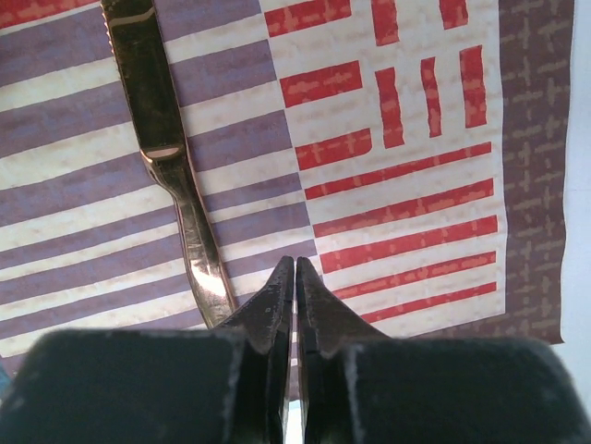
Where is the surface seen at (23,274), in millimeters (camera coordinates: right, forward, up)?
(-125, 163, -24)

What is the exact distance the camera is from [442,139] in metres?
0.15

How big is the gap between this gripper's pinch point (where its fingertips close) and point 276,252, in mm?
21

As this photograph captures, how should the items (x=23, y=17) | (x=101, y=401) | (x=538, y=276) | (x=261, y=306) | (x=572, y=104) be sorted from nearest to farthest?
(x=101, y=401)
(x=261, y=306)
(x=23, y=17)
(x=572, y=104)
(x=538, y=276)

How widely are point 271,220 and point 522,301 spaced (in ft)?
0.45

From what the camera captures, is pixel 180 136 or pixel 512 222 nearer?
pixel 180 136

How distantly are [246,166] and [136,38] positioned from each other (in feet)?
0.20

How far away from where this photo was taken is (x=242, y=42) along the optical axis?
13.6cm

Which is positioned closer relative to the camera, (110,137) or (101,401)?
(101,401)

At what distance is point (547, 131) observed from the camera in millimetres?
156

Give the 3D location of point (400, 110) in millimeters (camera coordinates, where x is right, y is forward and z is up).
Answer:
(42, 148, 46)

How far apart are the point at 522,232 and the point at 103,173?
192mm

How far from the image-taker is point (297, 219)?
0.532 feet

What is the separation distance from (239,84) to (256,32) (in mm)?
20

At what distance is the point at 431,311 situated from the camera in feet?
0.61

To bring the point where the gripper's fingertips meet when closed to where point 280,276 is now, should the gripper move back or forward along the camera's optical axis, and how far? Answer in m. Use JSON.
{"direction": "back", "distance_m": 0.033}

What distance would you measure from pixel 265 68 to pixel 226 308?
0.359 feet

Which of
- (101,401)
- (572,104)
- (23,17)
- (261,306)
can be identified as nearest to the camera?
(101,401)

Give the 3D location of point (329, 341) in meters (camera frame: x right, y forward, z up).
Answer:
(0.006, 0.068, -0.023)

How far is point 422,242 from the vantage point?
0.17 meters

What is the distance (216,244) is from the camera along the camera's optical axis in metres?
0.16

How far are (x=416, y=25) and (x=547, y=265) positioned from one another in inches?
5.21

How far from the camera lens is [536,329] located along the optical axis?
194mm

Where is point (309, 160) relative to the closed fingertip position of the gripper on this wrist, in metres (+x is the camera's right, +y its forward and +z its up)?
(0.007, 0.004, 0.043)

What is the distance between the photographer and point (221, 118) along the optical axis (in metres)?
0.14

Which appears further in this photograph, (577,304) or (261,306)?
(577,304)

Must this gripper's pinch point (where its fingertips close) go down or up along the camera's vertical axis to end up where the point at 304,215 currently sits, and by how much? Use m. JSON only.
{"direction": "up", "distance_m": 0.019}
